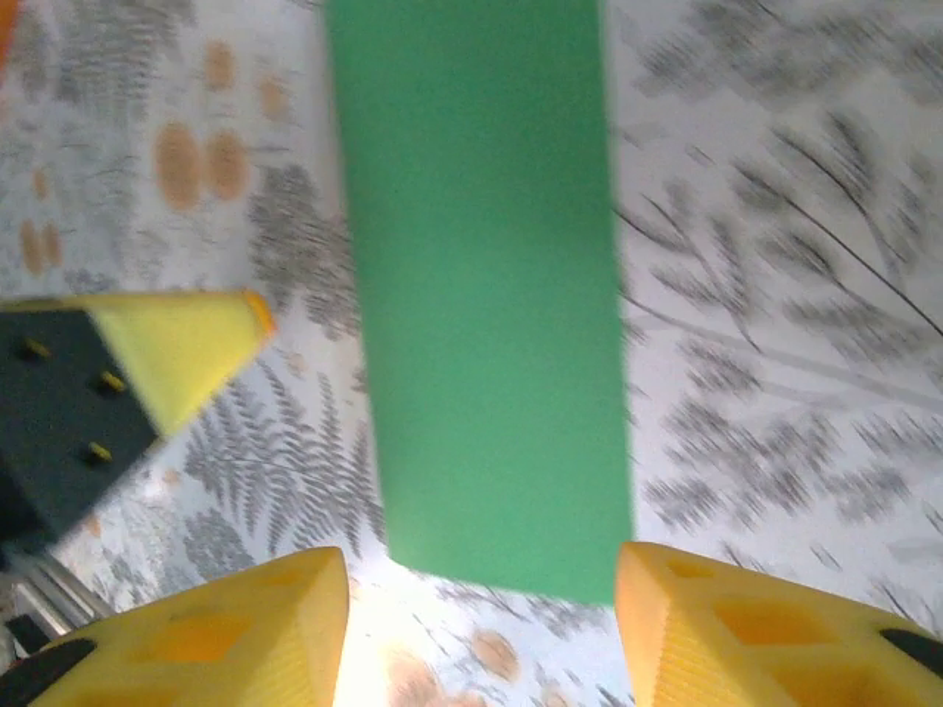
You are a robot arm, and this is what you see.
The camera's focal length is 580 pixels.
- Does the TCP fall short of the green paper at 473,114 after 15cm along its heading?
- No.
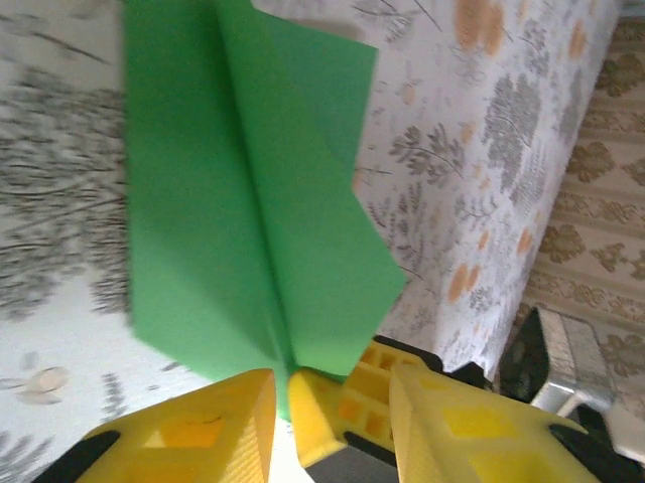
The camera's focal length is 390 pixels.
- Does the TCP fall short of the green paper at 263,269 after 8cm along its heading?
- No.
